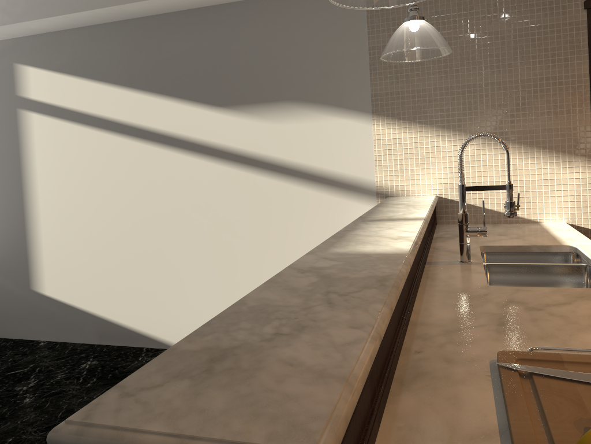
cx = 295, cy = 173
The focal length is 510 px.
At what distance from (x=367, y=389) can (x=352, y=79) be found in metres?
2.68

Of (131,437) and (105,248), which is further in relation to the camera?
(105,248)

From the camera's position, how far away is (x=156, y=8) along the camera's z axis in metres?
3.59

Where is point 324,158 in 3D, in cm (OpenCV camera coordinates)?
(19, -10, 340)

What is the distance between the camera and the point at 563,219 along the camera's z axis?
9.78 ft

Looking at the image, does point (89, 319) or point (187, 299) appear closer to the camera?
point (187, 299)

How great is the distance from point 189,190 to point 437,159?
5.78 ft

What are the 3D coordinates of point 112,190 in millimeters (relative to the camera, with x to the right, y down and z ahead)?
(-1414, 129, 3932)

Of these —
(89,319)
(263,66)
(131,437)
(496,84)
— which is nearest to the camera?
(131,437)

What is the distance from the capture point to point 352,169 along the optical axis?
335cm

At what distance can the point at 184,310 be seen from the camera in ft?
12.4

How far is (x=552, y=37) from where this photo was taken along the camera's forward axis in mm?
2956

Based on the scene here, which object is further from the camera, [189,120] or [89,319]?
[89,319]

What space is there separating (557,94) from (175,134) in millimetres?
2530

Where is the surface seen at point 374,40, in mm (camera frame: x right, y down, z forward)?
(505, -855, 3266)

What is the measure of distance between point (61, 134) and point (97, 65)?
640 mm

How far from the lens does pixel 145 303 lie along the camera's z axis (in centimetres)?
389

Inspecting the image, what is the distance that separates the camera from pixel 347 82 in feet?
10.9

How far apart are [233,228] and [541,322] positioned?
2.54 meters

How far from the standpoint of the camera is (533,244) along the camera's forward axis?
2397 millimetres

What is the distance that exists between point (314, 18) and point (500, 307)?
2.41 meters

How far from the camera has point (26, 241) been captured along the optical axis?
13.8 ft

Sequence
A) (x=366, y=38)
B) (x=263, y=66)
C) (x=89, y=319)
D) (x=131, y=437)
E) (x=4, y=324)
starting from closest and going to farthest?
(x=131, y=437), (x=366, y=38), (x=263, y=66), (x=89, y=319), (x=4, y=324)
